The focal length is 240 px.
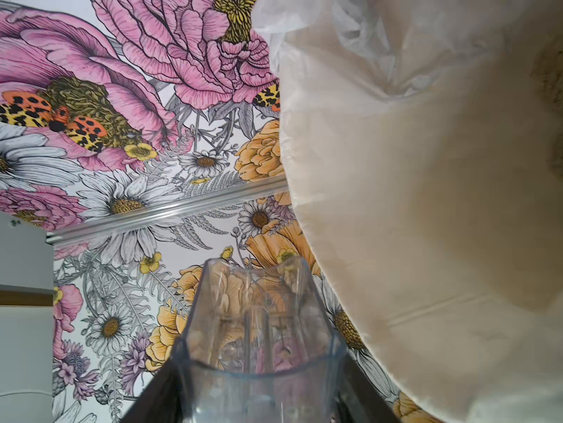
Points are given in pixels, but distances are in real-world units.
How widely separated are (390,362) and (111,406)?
2.412 feet

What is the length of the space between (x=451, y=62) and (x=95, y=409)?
91.1cm

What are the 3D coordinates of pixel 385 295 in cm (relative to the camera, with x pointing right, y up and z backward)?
(8.3, -6.3, -19.7)

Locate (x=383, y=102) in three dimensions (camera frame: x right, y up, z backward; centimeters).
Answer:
(9.8, 9.9, -24.8)

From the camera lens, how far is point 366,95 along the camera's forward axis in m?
0.24

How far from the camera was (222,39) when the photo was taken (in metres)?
0.36

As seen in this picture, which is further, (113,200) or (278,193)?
(278,193)

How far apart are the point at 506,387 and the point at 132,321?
2.451 feet

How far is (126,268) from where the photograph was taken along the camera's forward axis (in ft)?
2.17

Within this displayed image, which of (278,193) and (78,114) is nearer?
(78,114)

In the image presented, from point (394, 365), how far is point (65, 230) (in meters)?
0.89

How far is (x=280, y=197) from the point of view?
774mm

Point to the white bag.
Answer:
(438,219)

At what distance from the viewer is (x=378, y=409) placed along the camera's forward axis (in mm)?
63

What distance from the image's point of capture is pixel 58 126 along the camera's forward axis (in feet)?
1.27

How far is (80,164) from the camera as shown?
18.65 inches

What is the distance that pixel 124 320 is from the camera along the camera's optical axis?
611mm

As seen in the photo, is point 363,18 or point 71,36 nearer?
point 363,18
